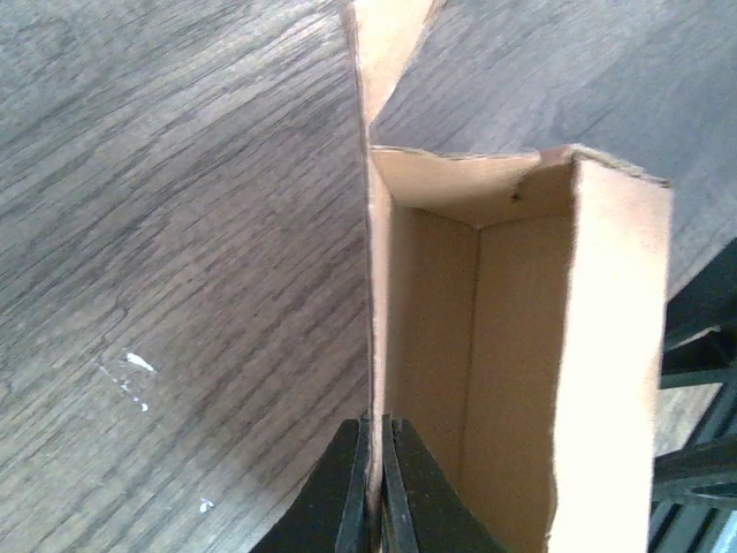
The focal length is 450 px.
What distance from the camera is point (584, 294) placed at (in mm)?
125

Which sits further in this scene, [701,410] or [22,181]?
[701,410]

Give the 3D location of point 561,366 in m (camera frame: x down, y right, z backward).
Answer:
(0.023, 0.051, -0.122)

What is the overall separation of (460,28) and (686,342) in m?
0.188

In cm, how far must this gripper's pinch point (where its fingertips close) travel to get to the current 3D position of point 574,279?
7.0

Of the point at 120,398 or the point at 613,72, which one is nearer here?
the point at 120,398

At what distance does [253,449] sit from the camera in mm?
189

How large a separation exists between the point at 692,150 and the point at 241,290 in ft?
1.012

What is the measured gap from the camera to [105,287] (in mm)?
172

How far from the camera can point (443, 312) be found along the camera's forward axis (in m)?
0.214

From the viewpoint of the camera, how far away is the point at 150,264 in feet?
0.583

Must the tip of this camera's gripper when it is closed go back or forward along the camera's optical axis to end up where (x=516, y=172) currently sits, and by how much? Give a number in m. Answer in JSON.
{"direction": "forward", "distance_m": 0.050}

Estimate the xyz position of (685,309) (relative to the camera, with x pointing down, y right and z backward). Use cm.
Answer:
(1.0, 11.4, -16.2)

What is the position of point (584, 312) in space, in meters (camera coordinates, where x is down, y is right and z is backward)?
(0.009, 0.059, -0.125)

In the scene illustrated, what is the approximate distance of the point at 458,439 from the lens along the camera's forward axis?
21.2cm

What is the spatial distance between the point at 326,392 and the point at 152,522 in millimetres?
84

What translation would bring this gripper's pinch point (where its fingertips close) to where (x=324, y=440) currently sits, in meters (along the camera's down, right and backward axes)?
(0.037, -0.022, -0.105)

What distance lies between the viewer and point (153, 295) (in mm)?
178

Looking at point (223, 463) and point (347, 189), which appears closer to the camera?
point (223, 463)

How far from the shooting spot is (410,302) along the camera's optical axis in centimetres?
20.7

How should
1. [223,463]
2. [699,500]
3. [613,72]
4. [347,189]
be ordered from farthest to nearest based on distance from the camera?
[613,72], [347,189], [223,463], [699,500]

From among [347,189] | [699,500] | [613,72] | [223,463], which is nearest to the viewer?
[699,500]

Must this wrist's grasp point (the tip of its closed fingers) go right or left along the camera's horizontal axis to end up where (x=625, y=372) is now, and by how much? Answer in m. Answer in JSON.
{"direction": "right", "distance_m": 0.075}

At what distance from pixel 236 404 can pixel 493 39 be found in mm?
227

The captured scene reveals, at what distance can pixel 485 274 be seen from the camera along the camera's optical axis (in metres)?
0.209

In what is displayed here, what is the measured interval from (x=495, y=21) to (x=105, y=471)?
0.929 ft

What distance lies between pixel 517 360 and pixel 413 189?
0.266ft
